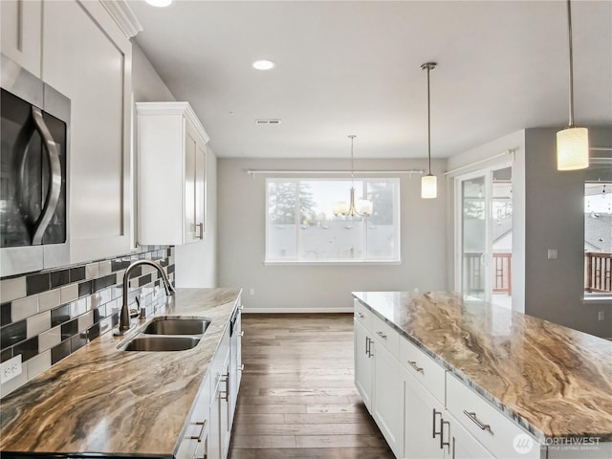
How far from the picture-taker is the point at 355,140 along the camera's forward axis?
5273 mm

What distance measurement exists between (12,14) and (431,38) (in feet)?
7.57

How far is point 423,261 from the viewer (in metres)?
6.73

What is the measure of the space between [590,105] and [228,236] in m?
5.16

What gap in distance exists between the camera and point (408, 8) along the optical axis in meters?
2.11

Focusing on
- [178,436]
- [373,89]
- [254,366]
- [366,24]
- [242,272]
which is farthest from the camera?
[242,272]

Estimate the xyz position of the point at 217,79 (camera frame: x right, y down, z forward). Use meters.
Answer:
(-0.72, -1.22, 3.12)

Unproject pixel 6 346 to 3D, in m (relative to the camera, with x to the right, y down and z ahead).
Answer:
(-0.96, 0.37, 1.22)

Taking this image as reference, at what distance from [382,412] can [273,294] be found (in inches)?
166

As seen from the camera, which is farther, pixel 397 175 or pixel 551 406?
pixel 397 175

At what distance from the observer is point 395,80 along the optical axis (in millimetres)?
3154

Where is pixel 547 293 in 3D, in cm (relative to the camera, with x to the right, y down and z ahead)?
(304, 80, 481)

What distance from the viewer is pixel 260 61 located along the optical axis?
2.78 m

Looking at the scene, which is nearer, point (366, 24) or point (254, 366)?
point (366, 24)

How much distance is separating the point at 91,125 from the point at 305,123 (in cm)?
341

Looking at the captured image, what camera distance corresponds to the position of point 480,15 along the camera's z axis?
7.23 ft

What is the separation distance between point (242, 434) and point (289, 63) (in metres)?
2.68

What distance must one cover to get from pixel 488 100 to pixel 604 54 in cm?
104

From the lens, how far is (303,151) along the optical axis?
6.05 m

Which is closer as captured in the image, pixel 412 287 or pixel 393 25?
pixel 393 25

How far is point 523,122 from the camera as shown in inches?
175

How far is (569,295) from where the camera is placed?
484cm

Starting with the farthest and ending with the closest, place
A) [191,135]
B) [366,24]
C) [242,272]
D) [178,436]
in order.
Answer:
[242,272] → [191,135] → [366,24] → [178,436]
